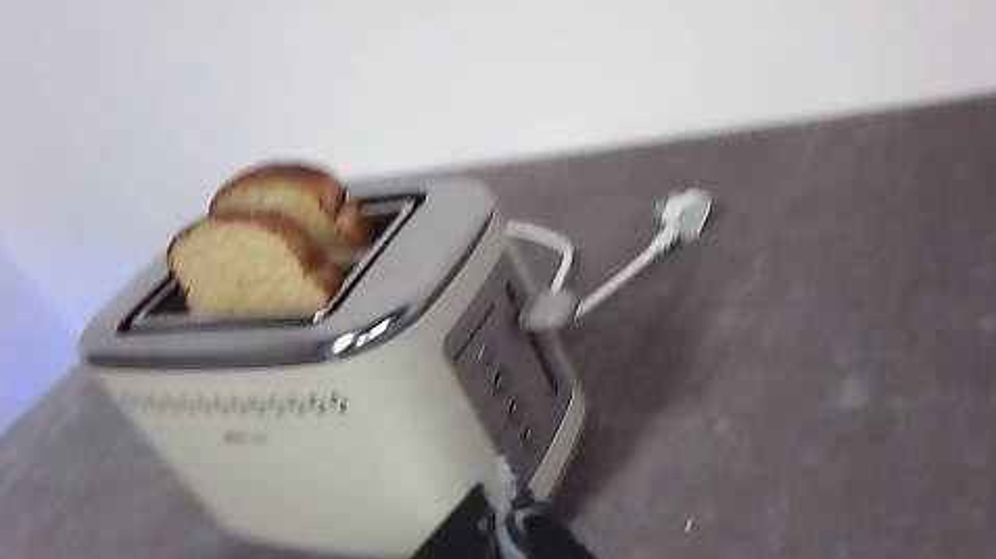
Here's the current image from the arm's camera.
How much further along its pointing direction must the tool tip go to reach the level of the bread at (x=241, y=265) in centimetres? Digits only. 35.5
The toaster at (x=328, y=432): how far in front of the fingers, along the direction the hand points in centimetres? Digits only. 30.1
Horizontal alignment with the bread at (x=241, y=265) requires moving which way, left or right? left
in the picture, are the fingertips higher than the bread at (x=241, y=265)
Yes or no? no
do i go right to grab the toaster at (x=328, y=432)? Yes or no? no
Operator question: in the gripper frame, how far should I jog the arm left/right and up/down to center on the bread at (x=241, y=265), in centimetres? 13.5 to the left, 7.6 down
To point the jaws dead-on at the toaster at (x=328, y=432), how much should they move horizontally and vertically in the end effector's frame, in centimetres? 8.5 to the left, 14.6 down
